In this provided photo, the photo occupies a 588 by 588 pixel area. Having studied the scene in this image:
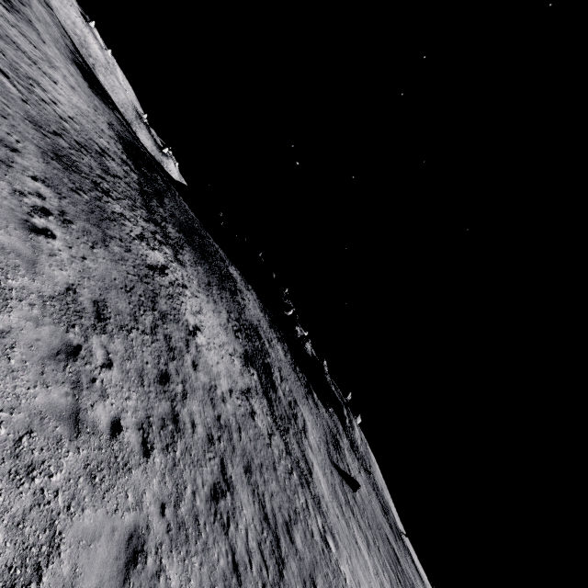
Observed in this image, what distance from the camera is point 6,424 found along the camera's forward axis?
4.32 metres

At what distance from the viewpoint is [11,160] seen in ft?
30.3

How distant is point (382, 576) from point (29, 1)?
250 feet

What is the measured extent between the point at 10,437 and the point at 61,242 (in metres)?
6.95

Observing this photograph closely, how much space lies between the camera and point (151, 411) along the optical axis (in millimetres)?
8328

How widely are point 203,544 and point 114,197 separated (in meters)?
18.6

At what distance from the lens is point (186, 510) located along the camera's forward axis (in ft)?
23.5

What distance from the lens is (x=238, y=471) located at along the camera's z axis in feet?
38.2

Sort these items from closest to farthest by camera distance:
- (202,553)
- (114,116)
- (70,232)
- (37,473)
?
(37,473)
(202,553)
(70,232)
(114,116)

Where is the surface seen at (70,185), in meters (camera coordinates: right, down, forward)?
(-9.71, -4.73, 12.77)

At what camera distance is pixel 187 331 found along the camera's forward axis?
16.3 metres

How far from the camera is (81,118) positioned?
78.4ft

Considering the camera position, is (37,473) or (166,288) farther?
(166,288)

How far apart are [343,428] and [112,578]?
191 feet

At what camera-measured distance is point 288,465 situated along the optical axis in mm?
19266

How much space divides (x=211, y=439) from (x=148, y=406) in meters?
3.71

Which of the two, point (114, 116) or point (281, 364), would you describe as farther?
point (114, 116)

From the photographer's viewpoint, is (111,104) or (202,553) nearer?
(202,553)

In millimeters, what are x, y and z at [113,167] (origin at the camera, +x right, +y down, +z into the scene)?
(-14594, -10212, 23766)

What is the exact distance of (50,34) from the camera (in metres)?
36.2

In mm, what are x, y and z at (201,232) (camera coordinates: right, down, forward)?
(-14182, -9384, 45156)

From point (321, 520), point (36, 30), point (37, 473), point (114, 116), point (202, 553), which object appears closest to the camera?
point (37, 473)

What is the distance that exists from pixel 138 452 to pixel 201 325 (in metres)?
13.2
